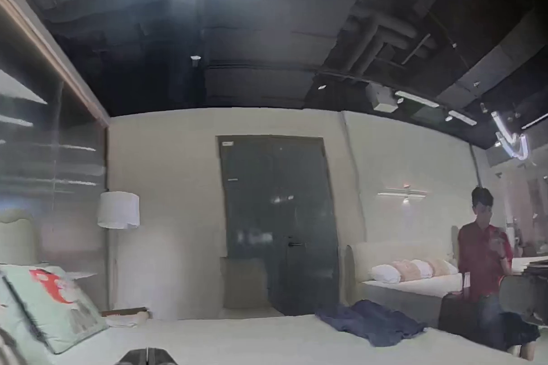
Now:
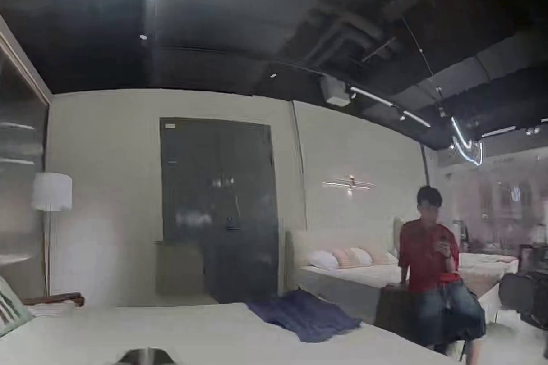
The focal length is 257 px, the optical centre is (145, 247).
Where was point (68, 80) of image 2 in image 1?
[125, 103]
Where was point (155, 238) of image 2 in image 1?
[219, 254]
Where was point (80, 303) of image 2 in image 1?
[149, 316]
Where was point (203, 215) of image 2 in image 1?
[264, 231]
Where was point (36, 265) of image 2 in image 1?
[102, 282]
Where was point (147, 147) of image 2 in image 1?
[206, 166]
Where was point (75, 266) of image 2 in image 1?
[142, 283]
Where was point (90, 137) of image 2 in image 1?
[151, 158]
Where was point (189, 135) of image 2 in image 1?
[247, 152]
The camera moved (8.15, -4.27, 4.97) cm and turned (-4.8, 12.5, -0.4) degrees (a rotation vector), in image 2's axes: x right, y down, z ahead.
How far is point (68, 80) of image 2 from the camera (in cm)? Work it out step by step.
Same point in image 1: (125, 103)
Lens distortion: too large to triangulate
Depth ~ 281.6 cm
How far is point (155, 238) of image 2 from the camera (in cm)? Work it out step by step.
Same point in image 1: (219, 254)
Lens distortion: small
With the camera's turn undone = (219, 254) rotated by (4.8, -12.5, 0.4) degrees = (161, 233)
Disparity in x = 161 - 155 = 6 px, too small to triangulate
Depth ~ 288.3 cm
